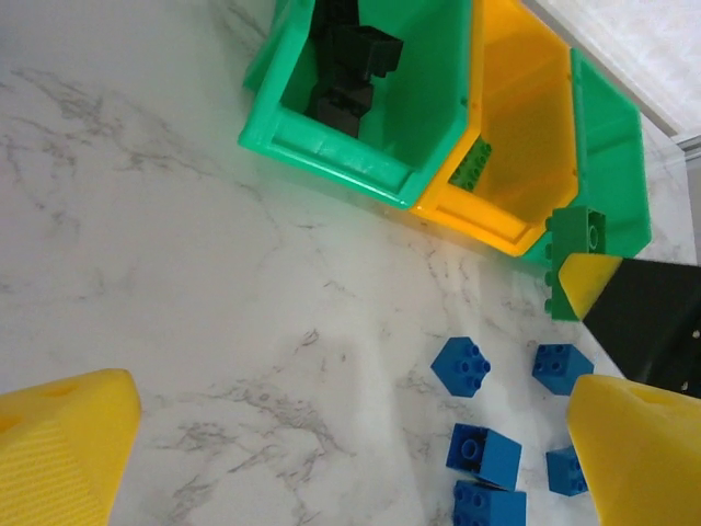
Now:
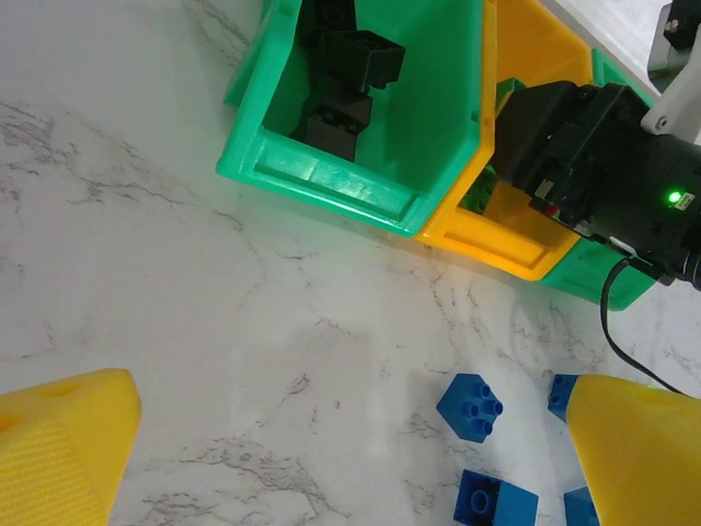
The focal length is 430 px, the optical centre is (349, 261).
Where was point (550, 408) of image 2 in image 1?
[534, 374]
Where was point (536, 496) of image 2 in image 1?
[519, 446]
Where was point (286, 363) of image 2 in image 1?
[299, 318]
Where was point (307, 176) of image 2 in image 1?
[316, 150]
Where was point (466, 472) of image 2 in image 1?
[457, 425]
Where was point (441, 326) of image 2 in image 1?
[435, 294]
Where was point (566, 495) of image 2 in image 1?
[549, 453]
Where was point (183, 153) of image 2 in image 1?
[210, 131]
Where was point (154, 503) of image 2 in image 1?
[188, 430]
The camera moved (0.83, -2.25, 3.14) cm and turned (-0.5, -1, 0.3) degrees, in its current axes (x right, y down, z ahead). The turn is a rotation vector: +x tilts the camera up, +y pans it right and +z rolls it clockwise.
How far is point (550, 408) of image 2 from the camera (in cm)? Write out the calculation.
Match in image 1: (534, 374)
Lens distortion: small
Without the rotation = (534, 374) rotated by (0.5, 1, -0.3) degrees = (543, 370)
Disparity in y = 370 - 408 = -38 px
Pixels from centre = 370 - 261 = 109 px
Depth = (focal length * move down - pixels from centre * move ahead) / disparity = (430 * (-2.25) - 109 * 3.14) / (-38) = (-967.5 - 342.26) / (-38) = -1309.76 / (-38) = 34.5 cm
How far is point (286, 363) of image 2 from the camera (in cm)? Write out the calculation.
Match in image 1: (299, 318)
Lens distortion: small
Without the rotation = (299, 318) rotated by (0.5, 1, -0.3) degrees = (307, 314)
Disparity in y = 314 - 363 = -49 px
Pixels from centre = 314 - 261 = 53 px
Depth = (focal length * move down - pixels from centre * move ahead) / disparity = (430 * (-2.25) - 53 * 3.14) / (-49) = (-967.5 - 166.42) / (-49) = -1133.92 / (-49) = 23.1 cm
